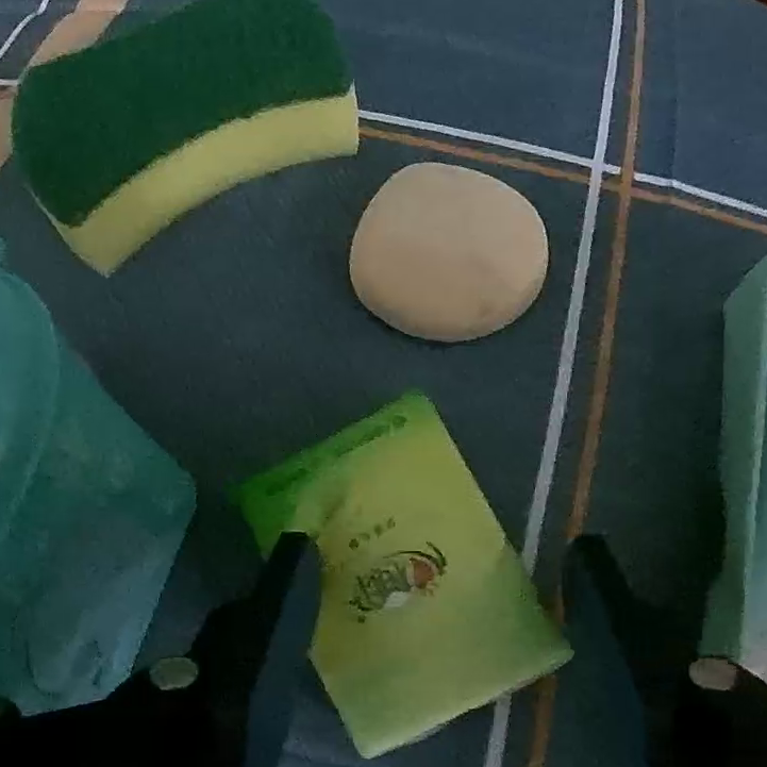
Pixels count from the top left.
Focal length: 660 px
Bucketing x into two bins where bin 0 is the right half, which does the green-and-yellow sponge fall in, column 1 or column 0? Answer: column 1
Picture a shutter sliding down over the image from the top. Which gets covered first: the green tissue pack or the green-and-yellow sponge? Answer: the green-and-yellow sponge
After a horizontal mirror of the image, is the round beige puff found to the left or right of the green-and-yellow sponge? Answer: left
